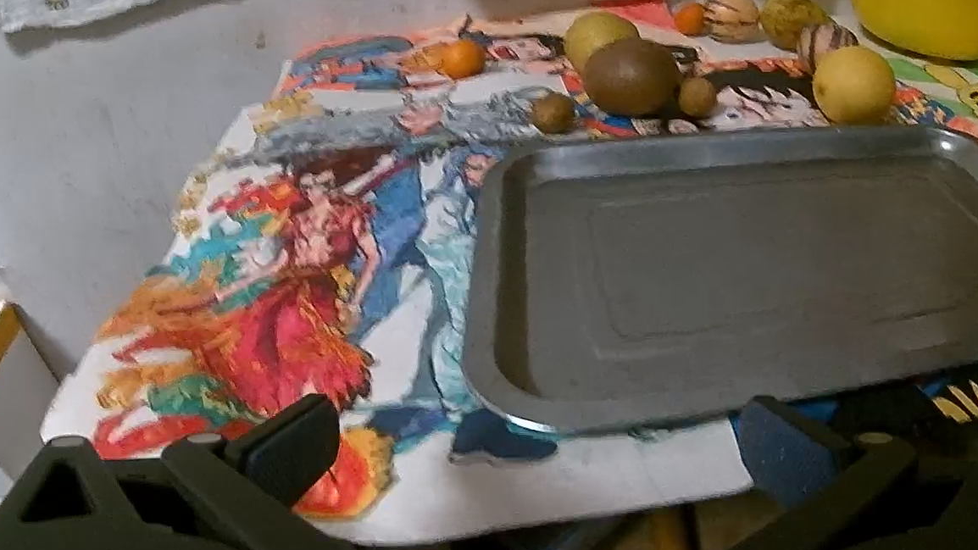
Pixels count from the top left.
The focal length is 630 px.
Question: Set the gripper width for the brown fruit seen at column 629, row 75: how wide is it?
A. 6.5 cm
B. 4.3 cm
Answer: A

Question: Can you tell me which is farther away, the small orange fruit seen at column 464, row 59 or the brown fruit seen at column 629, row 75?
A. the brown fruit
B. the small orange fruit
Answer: B

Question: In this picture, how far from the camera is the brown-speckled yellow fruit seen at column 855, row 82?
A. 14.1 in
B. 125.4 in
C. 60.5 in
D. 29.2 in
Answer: A

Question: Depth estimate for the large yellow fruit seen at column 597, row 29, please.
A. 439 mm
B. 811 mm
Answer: A

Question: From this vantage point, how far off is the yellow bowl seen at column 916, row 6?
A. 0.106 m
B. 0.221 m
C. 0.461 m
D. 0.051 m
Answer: C

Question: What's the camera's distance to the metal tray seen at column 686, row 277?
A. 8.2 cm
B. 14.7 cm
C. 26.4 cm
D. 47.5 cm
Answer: C

